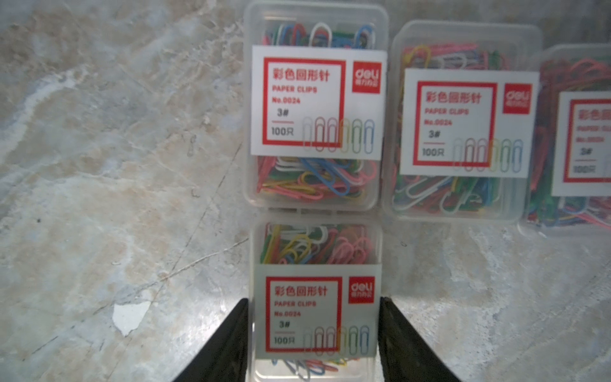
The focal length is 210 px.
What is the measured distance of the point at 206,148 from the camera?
0.102 meters

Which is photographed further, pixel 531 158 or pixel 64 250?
pixel 64 250

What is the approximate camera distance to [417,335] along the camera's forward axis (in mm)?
73

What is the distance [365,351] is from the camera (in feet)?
0.278

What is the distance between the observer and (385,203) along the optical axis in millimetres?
88

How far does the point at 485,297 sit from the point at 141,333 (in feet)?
0.580

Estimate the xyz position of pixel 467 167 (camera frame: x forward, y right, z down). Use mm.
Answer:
(79, 58, -7)

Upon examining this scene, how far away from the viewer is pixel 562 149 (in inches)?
3.10

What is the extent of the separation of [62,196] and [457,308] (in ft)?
0.663

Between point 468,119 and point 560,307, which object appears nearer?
point 468,119

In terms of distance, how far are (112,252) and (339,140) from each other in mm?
120

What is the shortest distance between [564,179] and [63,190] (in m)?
0.214

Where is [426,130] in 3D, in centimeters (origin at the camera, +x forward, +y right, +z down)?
(7.8, 4.2, -2.0)

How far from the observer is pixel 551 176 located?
80 millimetres

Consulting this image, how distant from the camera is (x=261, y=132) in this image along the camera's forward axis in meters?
0.077

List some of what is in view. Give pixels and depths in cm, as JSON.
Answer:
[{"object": "table", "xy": [115, 166], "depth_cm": 10.2}]

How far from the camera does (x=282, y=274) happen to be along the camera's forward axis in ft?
0.268
